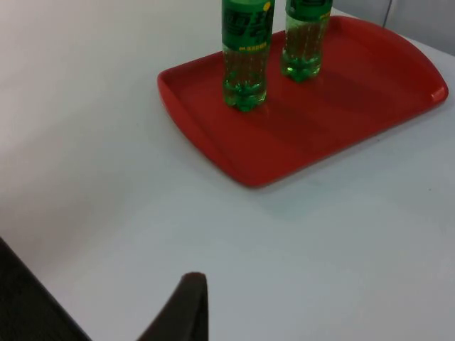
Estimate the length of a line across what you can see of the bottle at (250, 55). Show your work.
Physical size ~ 5.6 cm
Edges: (223, 55), (268, 55)
Apparent size = 268 - 223 = 45 px
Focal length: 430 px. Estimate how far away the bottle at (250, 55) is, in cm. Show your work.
Depth = focal length * physical size / apparent size = 430 * 5.6 / 45 = 53.5 cm
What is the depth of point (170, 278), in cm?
43.4
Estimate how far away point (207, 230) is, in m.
0.47
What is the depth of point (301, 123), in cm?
58.4
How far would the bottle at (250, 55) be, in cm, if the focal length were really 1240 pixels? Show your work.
Depth = focal length * physical size / apparent size = 1240 * 5.6 / 45 = 154.3 cm
